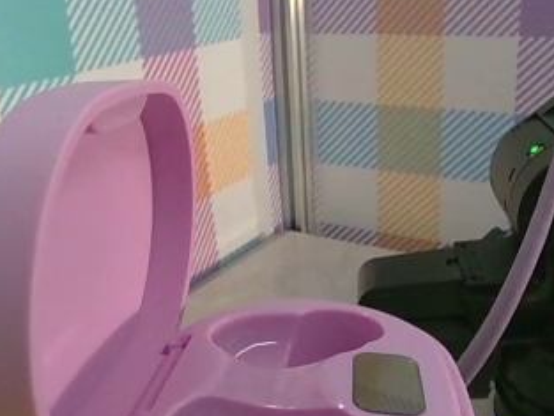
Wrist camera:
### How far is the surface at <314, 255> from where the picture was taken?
about 85.3 cm

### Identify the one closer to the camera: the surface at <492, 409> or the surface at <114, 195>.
the surface at <114, 195>

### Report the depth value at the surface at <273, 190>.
about 96.3 cm

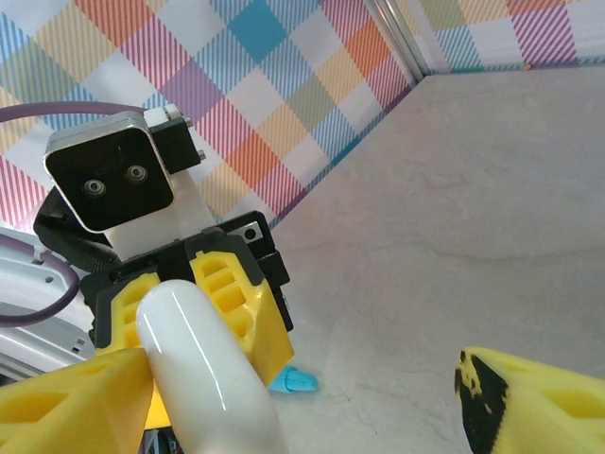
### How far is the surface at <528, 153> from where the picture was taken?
about 48.4 cm

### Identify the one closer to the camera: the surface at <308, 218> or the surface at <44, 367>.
the surface at <44, 367>

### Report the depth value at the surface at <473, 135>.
about 57.8 cm

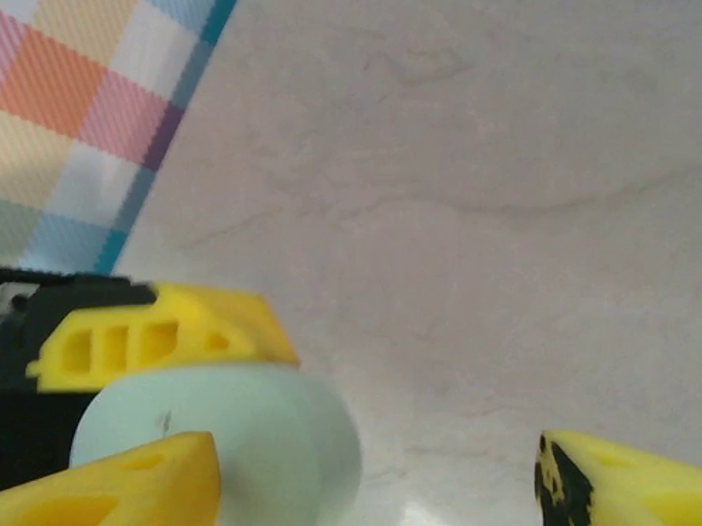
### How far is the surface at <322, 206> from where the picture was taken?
about 51.1 cm

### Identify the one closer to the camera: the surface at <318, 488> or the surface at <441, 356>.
the surface at <318, 488>

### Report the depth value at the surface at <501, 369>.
about 39.4 cm

